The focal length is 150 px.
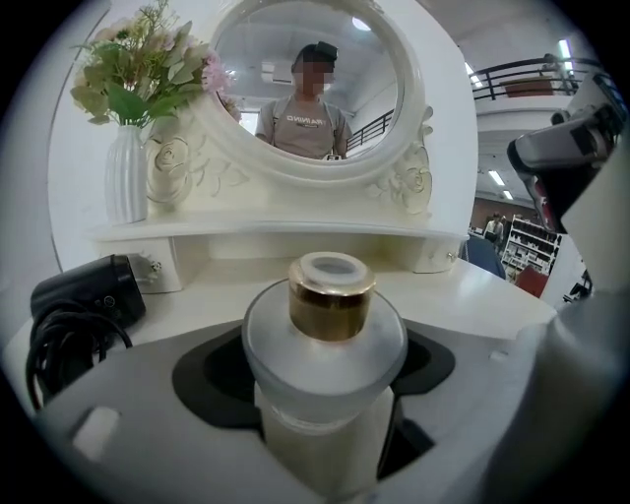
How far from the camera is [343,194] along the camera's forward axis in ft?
0.899

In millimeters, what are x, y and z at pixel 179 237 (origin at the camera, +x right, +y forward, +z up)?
(-163, 139, 15)

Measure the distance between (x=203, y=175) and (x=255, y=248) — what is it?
0.156 metres

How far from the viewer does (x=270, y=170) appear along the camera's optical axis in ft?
0.713

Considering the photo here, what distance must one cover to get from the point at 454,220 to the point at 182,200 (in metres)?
0.863

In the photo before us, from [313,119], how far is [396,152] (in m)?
0.554

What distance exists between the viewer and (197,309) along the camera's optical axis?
13.2cm

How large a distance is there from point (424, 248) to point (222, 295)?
0.330m

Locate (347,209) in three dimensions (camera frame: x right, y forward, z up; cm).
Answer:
(6.2, 28.9, 8.3)

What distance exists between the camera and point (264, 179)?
8.90 inches

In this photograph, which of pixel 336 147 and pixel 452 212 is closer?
pixel 452 212

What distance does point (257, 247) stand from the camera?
0.813 ft

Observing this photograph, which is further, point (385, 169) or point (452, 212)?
point (452, 212)

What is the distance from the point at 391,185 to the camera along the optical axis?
298mm

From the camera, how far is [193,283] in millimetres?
168

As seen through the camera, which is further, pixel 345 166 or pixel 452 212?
pixel 452 212

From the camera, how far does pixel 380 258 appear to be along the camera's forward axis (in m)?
0.319

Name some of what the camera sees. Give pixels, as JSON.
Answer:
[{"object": "small frosted glass container", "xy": [324, 335]}]
